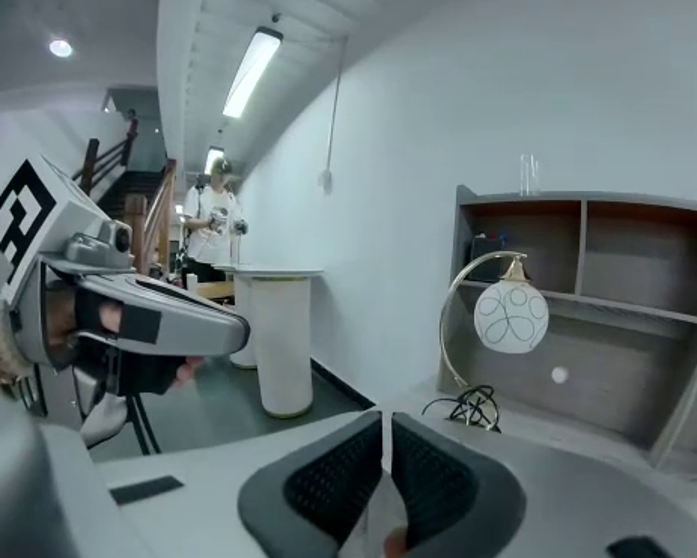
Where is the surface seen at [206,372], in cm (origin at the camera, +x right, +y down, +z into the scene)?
(-104.5, 64.6, 148.0)

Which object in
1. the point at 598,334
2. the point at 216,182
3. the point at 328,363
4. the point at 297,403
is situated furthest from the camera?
the point at 216,182

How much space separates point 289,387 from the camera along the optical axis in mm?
1073

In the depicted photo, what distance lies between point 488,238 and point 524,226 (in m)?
0.127

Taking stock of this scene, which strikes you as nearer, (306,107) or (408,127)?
(408,127)

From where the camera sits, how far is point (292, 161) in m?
1.933

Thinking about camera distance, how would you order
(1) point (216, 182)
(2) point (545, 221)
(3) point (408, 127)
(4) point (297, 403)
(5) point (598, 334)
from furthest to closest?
(1) point (216, 182) → (4) point (297, 403) → (3) point (408, 127) → (2) point (545, 221) → (5) point (598, 334)

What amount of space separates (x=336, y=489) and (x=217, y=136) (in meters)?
4.008

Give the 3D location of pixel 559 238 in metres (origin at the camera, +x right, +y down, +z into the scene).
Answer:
(0.532, -0.120, 0.437)

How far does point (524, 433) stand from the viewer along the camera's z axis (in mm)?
367

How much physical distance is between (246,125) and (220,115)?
38.8 cm

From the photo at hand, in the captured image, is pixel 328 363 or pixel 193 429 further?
pixel 328 363

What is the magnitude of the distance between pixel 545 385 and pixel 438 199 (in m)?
0.713

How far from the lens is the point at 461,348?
64.6 centimetres

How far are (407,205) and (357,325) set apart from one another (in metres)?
0.641

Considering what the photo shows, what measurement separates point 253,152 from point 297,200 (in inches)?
86.05

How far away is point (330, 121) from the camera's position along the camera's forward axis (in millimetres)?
1444

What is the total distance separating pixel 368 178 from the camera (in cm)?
111.6

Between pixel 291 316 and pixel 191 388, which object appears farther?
pixel 191 388

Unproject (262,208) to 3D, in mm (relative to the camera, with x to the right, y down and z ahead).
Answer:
(-988, -810, 2567)

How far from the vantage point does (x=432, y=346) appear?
0.793 m

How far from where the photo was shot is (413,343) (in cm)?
87.2

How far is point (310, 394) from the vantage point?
3.862ft
